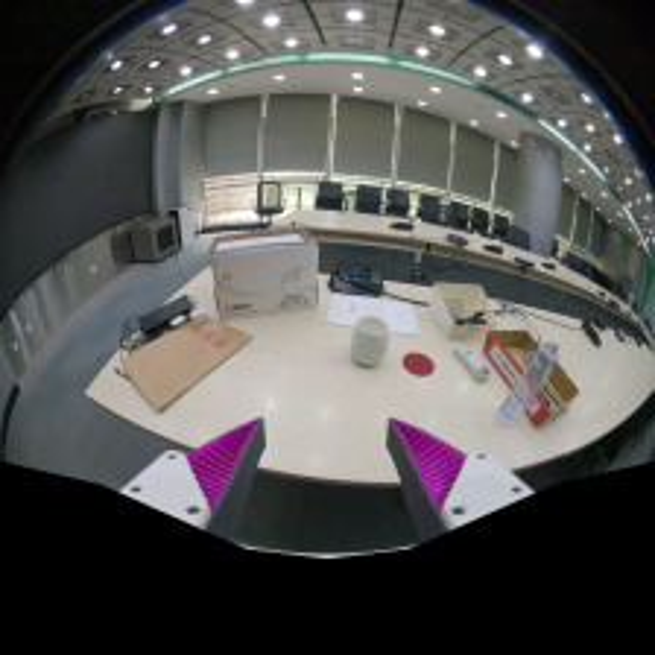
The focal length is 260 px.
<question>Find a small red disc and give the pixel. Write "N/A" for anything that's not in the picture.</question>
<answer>(419, 366)</answer>
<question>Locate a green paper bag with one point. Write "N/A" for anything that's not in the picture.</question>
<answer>N/A</answer>
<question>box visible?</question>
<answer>yes</answer>
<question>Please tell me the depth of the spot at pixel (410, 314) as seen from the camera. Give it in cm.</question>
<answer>86.0 cm</answer>
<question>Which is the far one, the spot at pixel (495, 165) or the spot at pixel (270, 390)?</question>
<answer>the spot at pixel (495, 165)</answer>
